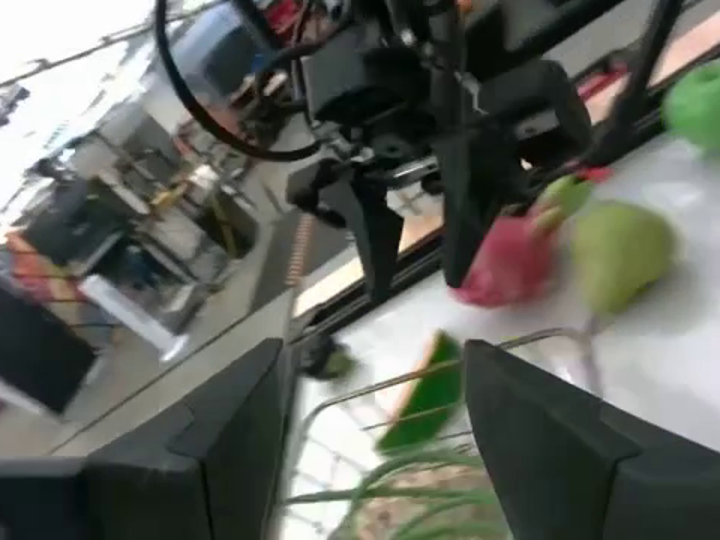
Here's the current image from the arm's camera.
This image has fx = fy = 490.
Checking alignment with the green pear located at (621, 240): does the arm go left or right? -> For the green pear located at (621, 240), it's right.
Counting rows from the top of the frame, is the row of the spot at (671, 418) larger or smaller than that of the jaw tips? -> The row number is larger for the spot at (671, 418).
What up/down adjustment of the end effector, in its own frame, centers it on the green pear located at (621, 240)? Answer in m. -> Move 0.050 m down.
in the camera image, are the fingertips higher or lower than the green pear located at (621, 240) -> The fingertips are lower in the camera image.
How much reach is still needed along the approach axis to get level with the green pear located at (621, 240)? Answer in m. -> The green pear located at (621, 240): 0.274 m.
